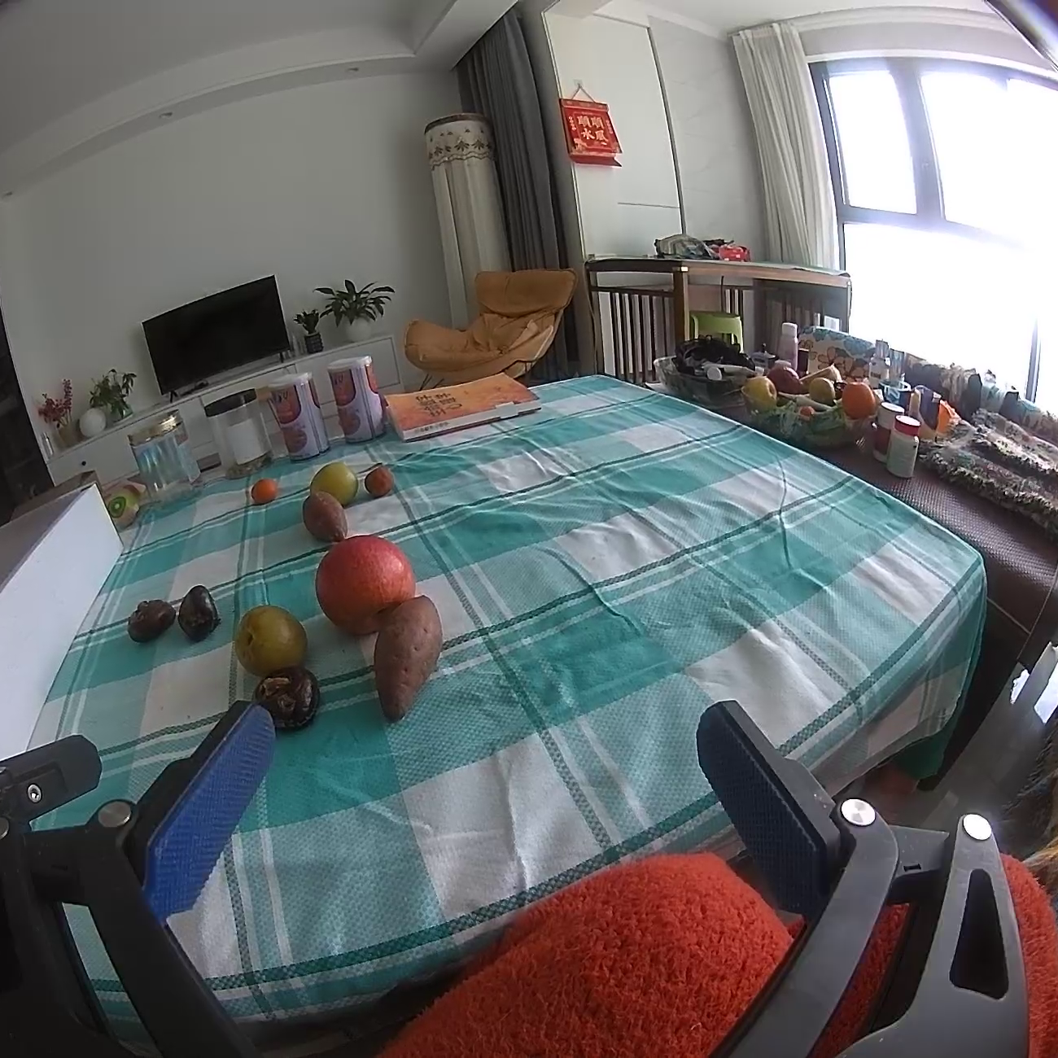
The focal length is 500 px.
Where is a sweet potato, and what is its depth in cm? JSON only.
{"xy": [409, 640], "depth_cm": 28.5}
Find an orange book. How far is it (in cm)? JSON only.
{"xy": [441, 409], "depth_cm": 69.9}
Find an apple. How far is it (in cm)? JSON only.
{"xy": [364, 574], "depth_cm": 31.3}
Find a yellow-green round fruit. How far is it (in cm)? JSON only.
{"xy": [269, 637], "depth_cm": 29.4}
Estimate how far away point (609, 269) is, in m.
2.078
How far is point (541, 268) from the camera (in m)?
2.406
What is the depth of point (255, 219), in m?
2.265
